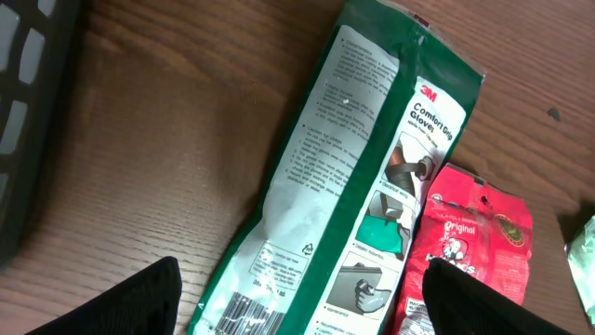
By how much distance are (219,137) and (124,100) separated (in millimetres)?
68

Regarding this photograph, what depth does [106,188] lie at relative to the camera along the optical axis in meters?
0.200

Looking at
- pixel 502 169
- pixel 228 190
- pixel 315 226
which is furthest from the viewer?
pixel 502 169

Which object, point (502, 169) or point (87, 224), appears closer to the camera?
point (87, 224)

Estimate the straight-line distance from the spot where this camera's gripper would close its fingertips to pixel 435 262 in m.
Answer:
0.042

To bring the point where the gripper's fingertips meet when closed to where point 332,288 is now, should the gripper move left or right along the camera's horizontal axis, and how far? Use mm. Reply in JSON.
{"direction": "right", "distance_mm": 23}

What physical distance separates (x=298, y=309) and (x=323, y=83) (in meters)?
0.149

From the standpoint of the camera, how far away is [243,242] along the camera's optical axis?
7.60 inches

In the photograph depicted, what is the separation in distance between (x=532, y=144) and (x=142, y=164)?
32.7 cm

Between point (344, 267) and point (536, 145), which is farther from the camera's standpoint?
point (536, 145)

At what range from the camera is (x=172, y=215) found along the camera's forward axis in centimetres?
20.8

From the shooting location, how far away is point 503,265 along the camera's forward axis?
0.217 m

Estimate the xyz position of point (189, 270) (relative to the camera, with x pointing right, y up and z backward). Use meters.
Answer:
(-0.076, -0.071, -0.209)

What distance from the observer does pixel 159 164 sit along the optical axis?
207mm

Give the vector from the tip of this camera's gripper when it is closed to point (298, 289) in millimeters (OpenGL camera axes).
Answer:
(1, -43, -96)

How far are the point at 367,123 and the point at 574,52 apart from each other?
0.245 m

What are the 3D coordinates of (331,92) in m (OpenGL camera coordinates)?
(0.022, 0.051, -0.204)

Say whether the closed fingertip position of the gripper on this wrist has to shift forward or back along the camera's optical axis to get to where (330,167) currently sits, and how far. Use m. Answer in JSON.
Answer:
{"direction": "forward", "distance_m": 0.101}

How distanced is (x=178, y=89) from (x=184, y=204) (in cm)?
8.0

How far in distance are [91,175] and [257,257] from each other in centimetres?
12.3

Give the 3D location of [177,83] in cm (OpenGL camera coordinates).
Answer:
(-8.5, 5.9, -21.0)

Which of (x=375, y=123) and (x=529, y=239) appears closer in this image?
(x=375, y=123)

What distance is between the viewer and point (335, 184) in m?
0.197

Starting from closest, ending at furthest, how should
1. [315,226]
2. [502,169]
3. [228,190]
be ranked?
[315,226], [228,190], [502,169]

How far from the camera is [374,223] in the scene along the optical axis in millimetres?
204

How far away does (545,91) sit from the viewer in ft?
0.911

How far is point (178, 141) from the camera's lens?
21.0 centimetres
